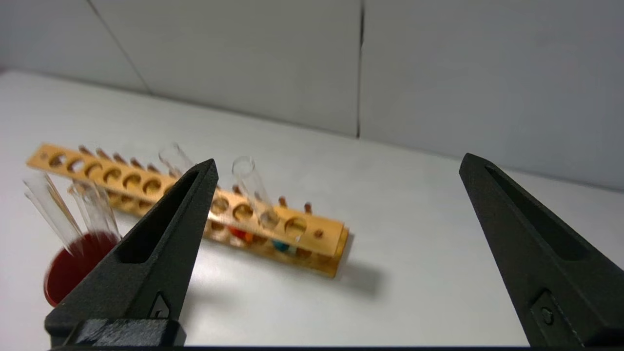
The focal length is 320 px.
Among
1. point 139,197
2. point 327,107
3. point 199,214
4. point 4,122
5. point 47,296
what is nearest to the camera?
point 199,214

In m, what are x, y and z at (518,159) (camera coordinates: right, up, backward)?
(0.269, 0.026, -0.415)

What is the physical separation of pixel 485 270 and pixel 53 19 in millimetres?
728

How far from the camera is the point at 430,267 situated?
1.221ft

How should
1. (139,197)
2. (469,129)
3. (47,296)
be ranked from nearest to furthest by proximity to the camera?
(47,296), (139,197), (469,129)

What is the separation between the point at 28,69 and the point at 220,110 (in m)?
0.47

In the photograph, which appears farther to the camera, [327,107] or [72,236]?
[327,107]

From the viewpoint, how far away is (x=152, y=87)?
57.2cm

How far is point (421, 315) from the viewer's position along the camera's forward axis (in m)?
0.34

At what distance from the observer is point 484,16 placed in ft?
0.95

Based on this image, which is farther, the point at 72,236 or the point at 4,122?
the point at 4,122

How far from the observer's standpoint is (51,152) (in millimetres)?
408

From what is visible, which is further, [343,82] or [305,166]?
[305,166]

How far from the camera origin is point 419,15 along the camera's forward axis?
307mm

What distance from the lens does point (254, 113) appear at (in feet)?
1.74

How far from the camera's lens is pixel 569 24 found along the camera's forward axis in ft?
0.89

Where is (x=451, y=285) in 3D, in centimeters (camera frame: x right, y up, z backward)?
(15.6, -12.1, -35.9)

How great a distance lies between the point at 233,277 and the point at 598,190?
477 mm

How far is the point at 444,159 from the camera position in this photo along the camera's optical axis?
0.46 meters

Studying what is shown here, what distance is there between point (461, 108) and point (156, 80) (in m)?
0.49

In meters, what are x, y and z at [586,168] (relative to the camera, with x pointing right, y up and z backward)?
(0.339, 0.013, -0.391)

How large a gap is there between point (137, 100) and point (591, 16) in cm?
65.1

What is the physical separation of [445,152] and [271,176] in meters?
0.25
